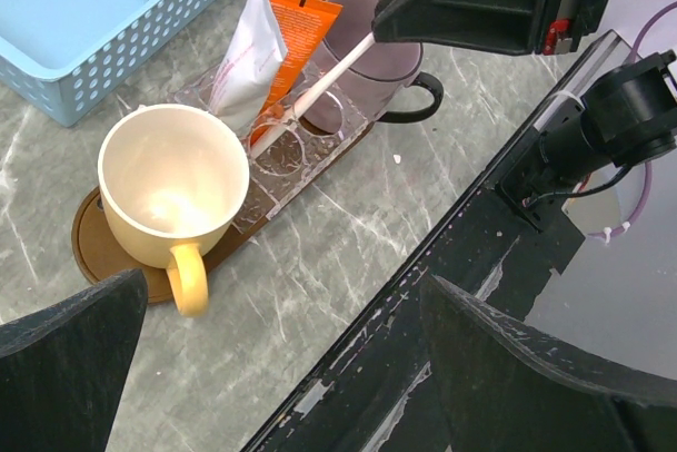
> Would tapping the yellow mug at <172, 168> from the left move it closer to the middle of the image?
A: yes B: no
A
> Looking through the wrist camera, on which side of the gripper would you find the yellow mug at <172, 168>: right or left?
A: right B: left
B
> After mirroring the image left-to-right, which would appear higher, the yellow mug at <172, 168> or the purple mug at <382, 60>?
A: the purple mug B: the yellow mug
A
